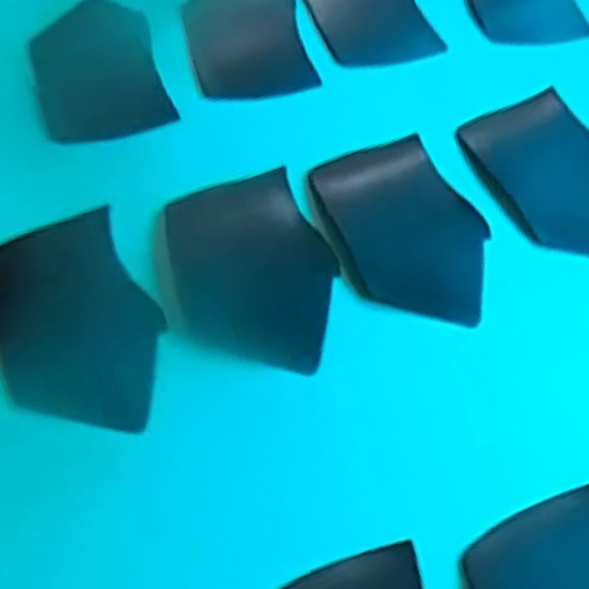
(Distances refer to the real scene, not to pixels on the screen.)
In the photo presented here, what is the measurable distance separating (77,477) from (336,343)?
131mm

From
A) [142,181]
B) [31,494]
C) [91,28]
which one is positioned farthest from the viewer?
[91,28]

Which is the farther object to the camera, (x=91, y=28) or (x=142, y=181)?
(x=91, y=28)

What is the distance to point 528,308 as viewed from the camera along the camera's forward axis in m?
0.472

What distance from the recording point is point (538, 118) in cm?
55.3

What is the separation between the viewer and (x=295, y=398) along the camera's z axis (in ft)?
1.463

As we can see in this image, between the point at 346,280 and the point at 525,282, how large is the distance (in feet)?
0.309

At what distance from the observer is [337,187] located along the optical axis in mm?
531

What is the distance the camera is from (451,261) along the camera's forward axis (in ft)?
1.583

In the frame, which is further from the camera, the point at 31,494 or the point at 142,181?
the point at 142,181

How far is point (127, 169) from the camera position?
539 millimetres

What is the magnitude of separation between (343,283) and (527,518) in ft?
0.466

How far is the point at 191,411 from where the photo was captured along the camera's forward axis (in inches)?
17.42

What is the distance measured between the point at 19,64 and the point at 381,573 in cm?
39.6

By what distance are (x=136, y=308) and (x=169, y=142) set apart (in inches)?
4.89

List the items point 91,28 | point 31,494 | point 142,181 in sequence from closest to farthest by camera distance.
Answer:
point 31,494 < point 142,181 < point 91,28

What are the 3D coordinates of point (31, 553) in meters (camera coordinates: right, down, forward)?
(-0.108, 0.106, 0.405)

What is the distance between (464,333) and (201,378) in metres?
0.130

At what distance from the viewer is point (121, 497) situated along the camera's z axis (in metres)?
0.417

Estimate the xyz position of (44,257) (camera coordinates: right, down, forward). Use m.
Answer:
(-0.128, -0.020, 0.499)

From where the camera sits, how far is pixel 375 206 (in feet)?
1.686

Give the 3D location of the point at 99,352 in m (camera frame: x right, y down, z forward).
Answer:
(-0.091, 0.027, 0.458)

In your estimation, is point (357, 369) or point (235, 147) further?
point (235, 147)
